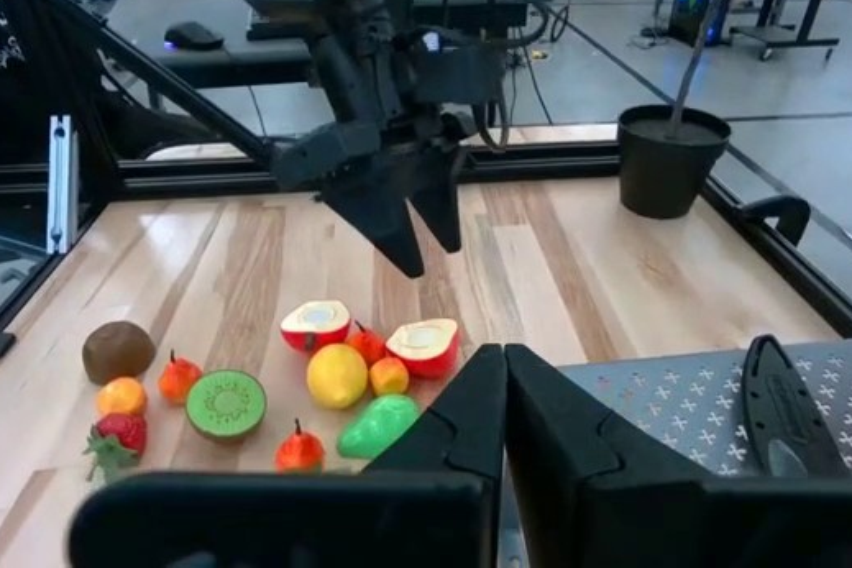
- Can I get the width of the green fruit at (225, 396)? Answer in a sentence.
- I'd put it at 0.050 m.
